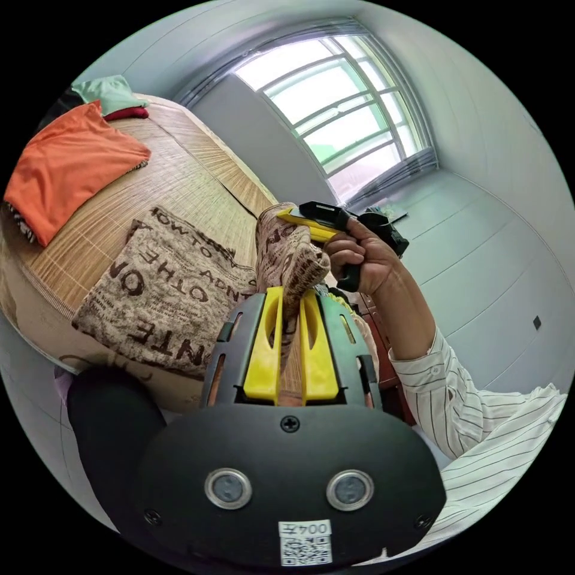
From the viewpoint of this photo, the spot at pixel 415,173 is 2.23m away.
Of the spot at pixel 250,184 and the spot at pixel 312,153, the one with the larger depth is the spot at pixel 312,153.
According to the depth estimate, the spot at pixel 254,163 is 2.08m from the camera.
